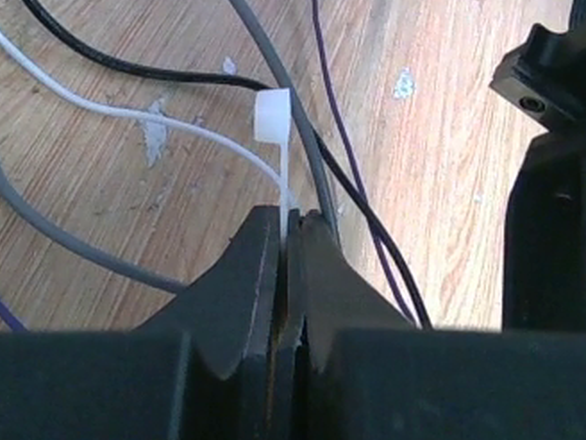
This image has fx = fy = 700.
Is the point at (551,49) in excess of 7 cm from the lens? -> Yes
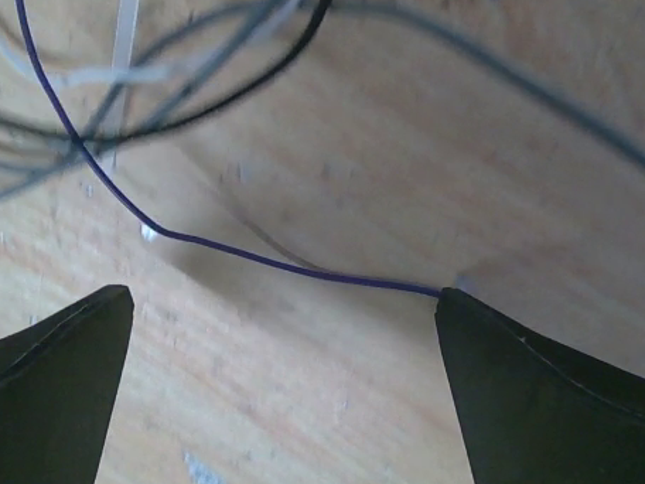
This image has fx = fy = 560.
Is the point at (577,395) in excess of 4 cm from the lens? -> Yes
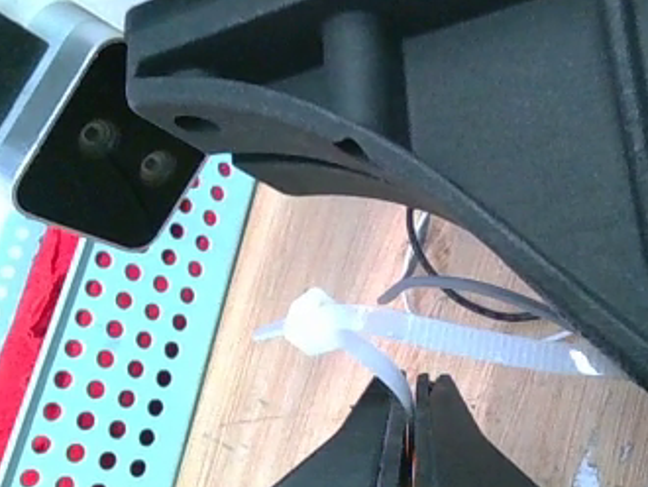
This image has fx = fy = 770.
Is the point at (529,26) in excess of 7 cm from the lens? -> Yes
